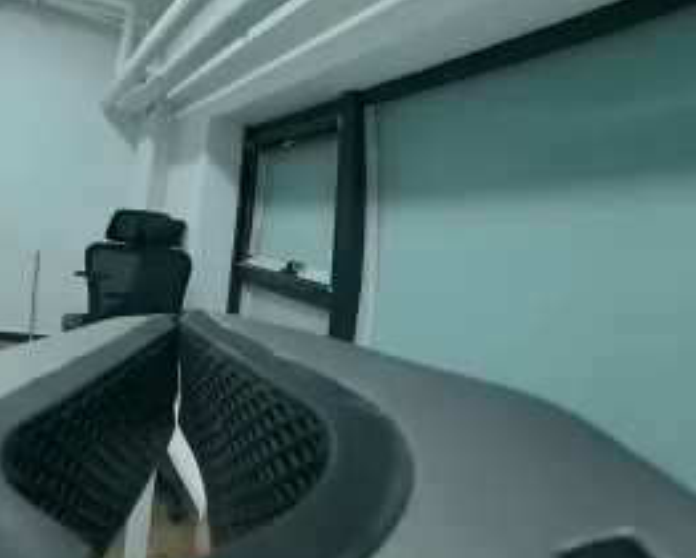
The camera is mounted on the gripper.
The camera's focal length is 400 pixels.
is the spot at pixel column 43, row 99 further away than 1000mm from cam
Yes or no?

yes

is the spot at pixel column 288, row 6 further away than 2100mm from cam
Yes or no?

no

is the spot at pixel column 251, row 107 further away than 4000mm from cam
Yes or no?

no

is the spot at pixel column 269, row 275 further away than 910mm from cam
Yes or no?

yes

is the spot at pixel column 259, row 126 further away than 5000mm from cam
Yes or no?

no

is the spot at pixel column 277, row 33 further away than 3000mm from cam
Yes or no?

no

